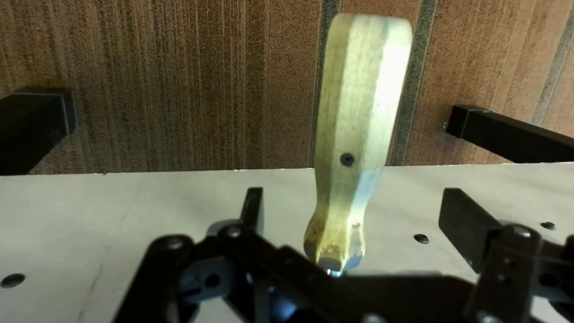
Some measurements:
the handle at 358,112 to the point at 484,69 dist ... 50 inches
the point at 517,262 camera range ... 4 inches
3D dist the point at 517,262 to the point at 41,248 ... 12 inches
the point at 255,216 camera range ... 5 inches
the point at 484,69 depth estimate ... 46 inches
sensor-to-handle at 358,112 distance ... 5 inches
lens-to-point at 111,151 distance ... 36 inches
spatial distance the point at 5,18 to the point at 391,176 ... 36 inches
